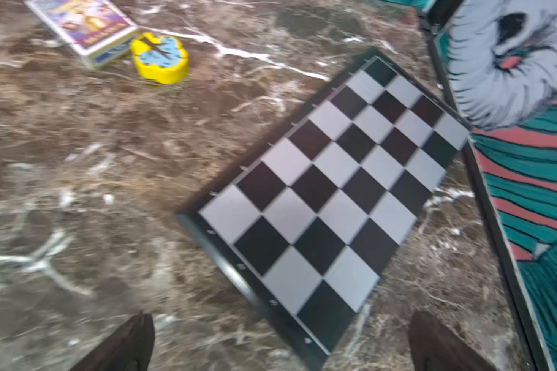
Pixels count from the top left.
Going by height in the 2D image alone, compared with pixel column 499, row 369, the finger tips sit higher.
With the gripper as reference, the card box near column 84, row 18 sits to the left.
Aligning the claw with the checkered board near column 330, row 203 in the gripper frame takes 1.7 inches right and 0.9 inches down.
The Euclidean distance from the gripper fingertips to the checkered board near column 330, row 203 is 5.1 inches.
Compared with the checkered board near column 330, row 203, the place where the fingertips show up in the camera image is lower.
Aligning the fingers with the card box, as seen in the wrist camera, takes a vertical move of 4.3 inches up.
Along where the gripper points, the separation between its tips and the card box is 9.0 inches.
